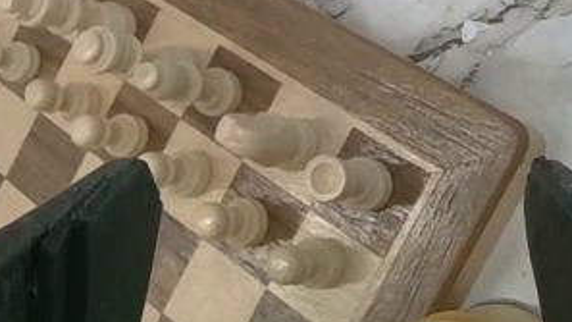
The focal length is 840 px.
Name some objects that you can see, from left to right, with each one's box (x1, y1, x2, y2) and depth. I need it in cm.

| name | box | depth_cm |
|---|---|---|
| light wooden chess piece | [23, 77, 100, 118] | 29.2 |
| light wooden chess piece | [67, 114, 148, 158] | 29.5 |
| light wooden chess piece | [71, 25, 143, 75] | 25.7 |
| light wooden chess piece | [129, 60, 241, 116] | 28.0 |
| light wooden chess piece | [143, 150, 212, 197] | 27.8 |
| light wooden chess piece | [196, 197, 268, 247] | 26.0 |
| light wooden chess piece | [216, 114, 320, 170] | 24.7 |
| light wooden chess piece | [266, 239, 347, 289] | 24.8 |
| light wooden chess piece | [304, 156, 393, 210] | 23.8 |

